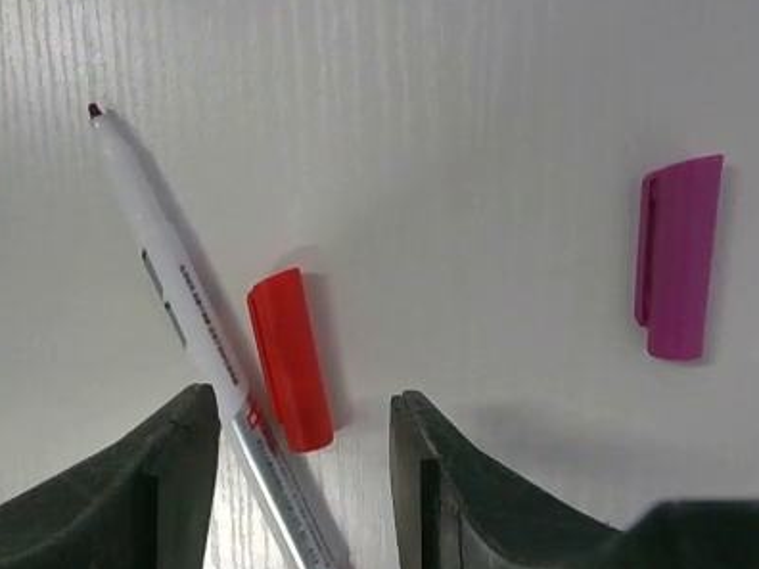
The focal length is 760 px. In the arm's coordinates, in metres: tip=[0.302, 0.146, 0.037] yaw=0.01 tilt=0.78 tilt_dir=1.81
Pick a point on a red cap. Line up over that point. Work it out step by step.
Red cap: pixel (290, 359)
Spot straight below the gripper: (346, 367)
Error right in the picture: about -0.011 m
Error up in the picture: about 0.003 m
Picture right, in the arm's axes = (cos(yaw), sin(yaw)) = (cos(0.01), sin(0.01)) = (1.000, 0.010)
Picture up, in the arm's axes = (-sin(yaw), cos(yaw)) = (-0.010, 1.000)
Move = error right * picture right + error up * picture up = -0.011 * (1.000, 0.010) + 0.003 * (-0.010, 1.000) = (-0.011, 0.003) m
Goal = tip + move = (0.302, 0.146) + (-0.011, 0.003) = (0.291, 0.149) m
Length of the move = sqrt((-0.011)^2 + 0.003^2) = 0.011 m
Lined up before the move (within 0.02 m)? 0.011 < 0.02, so yes
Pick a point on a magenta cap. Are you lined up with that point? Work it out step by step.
Magenta cap: pixel (679, 257)
Spot straight below the gripper: (346, 367)
Error right in the picture: about 0.070 m
Error up in the picture: about 0.027 m
Picture right, in the arm's axes = (cos(yaw), sin(yaw)) = (cos(0.01), sin(0.01)) = (1.000, 0.010)
Picture up, in the arm's axes = (-sin(yaw), cos(yaw)) = (-0.010, 1.000)
Move = error right * picture right + error up * picture up = 0.070 * (1.000, 0.010) + 0.027 * (-0.010, 1.000) = (0.070, 0.028) m
Goal = tip + move = (0.302, 0.146) + (0.070, 0.028) = (0.372, 0.174) m
Length of the move = sqrt(0.070^2 + 0.028^2) = 0.075 m
Lined up (within 0.02 m)? 0.075 >= 0.02, so no
